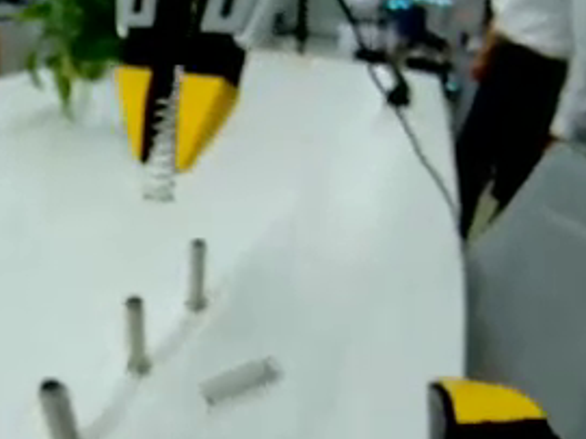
In this image, the depth of the surface at <472, 256> is roughly 18.3 inches.
The distance between the camera and the loose spring at <238, 383> comes out to 11.2 inches.
The pins at <137, 334> have a depth from the camera of 10.3 inches.
The surface at <405, 22> is at a depth of 171.1 inches.
Of the two, the surface at <163, 171> and the surface at <336, 401>, the one nearest the camera is the surface at <163, 171>.
Seen from the camera, the surface at <161, 325> lies at a depth of 12.7 inches.
